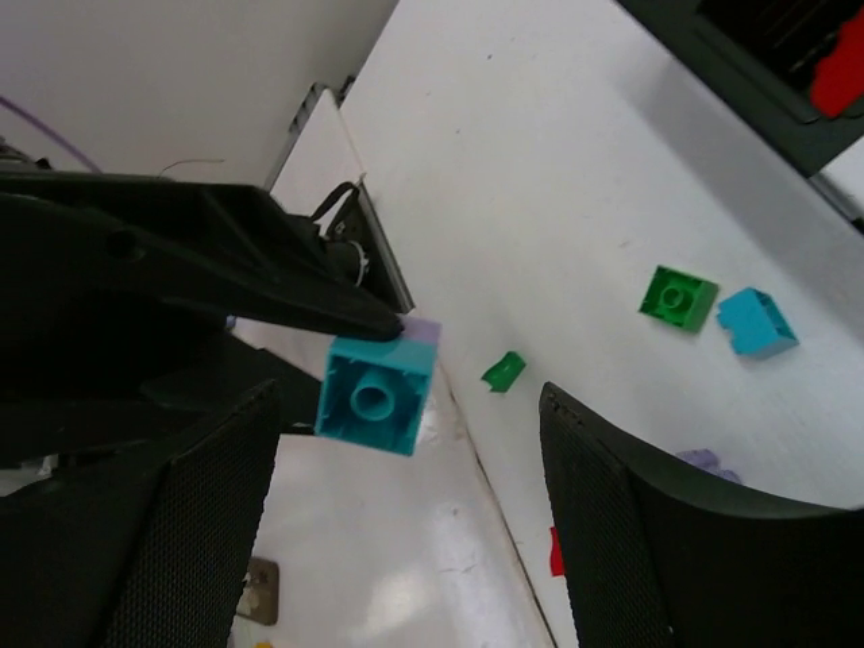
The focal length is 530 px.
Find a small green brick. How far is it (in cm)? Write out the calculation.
Location: (679, 297)
Opposite edges: (669, 322), (689, 275)
Size in the image = √((689 − 669)² + (322 − 275)²) = 51 px
Actual size ≈ 3.1 cm
Depth = focal length × actual size / size in the image = 530 × 3.1 / 51 = 32.2 cm
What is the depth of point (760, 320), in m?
0.269
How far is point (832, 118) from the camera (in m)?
0.169
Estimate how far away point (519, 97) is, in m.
0.459
